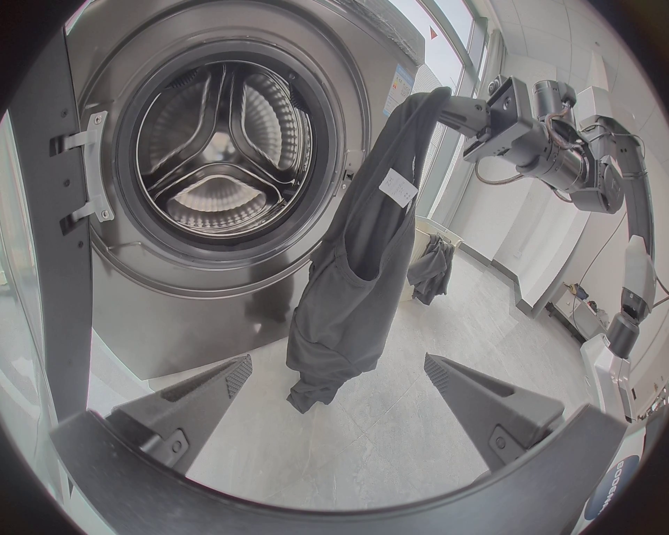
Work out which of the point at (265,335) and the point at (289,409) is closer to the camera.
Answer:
The point at (289,409) is closer to the camera.
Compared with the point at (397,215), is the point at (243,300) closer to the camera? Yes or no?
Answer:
No.
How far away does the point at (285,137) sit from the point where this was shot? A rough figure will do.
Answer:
It's roughly 458mm from the lens.
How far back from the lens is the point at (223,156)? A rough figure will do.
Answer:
Estimated at 382mm.
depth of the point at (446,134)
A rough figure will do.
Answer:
The point at (446,134) sits about 1386mm away.
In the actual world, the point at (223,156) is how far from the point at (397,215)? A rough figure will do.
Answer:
478mm
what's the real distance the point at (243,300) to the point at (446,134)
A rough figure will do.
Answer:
2193mm
